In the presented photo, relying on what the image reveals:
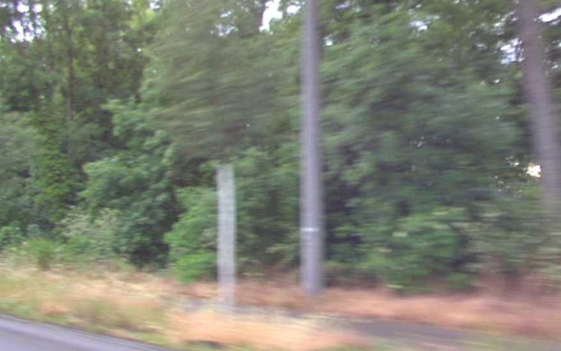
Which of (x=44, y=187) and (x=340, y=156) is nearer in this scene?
(x=340, y=156)

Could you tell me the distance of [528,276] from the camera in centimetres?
1152

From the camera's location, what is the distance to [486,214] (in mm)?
12210

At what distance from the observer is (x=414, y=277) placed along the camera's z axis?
13408mm

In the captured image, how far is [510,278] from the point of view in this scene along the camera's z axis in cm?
1208

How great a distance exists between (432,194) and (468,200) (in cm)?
87

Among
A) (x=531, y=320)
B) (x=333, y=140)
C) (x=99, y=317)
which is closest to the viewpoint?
(x=531, y=320)

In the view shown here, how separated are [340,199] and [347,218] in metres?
0.59

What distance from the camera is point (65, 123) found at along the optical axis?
3787 centimetres

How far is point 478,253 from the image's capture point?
1435 cm

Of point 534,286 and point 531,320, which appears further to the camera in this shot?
point 534,286

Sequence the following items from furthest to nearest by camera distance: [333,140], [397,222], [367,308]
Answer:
[333,140]
[397,222]
[367,308]

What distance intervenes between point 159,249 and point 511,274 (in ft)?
48.1

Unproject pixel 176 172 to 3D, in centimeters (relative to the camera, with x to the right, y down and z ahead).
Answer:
(-360, -6, 2402)

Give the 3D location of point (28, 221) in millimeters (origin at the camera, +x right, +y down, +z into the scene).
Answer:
(-11967, 2249, 33625)

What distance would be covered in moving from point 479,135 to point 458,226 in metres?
3.52

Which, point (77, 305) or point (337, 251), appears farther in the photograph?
point (337, 251)

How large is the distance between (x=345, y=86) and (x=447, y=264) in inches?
195

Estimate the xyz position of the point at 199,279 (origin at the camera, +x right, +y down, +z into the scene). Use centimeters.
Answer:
(-213, 276, 1796)

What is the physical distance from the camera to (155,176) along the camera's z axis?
79.2 ft

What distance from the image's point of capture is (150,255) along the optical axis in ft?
77.2

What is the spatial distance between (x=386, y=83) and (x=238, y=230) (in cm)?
619

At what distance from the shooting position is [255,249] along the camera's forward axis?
18.1 m
